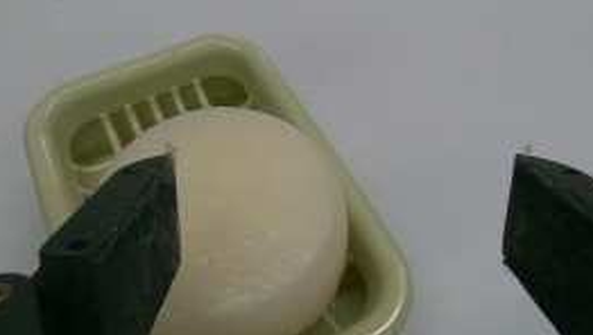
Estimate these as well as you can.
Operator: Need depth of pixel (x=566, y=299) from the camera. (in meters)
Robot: About 0.082 meters.
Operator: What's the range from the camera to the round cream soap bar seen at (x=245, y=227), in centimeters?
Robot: It's about 12.9 centimeters away.
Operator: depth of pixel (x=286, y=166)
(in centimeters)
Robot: It's roughly 14.0 centimeters from the lens.
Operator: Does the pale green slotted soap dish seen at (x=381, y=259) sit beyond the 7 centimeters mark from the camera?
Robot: yep
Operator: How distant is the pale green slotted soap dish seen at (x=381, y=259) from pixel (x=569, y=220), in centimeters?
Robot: About 6.2 centimeters, straight-line.
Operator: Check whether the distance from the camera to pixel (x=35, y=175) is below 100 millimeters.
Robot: nope
